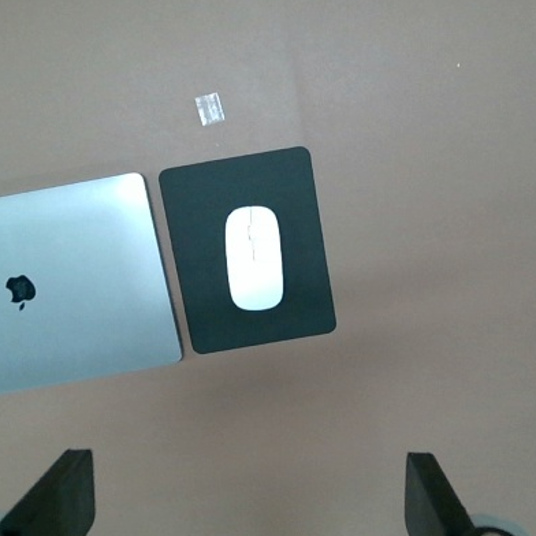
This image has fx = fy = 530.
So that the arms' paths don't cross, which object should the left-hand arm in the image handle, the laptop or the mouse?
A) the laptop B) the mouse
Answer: A
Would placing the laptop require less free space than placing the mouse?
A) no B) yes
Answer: A
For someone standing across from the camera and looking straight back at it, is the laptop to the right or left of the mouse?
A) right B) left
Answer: A
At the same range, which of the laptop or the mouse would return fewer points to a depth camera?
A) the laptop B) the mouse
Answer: B
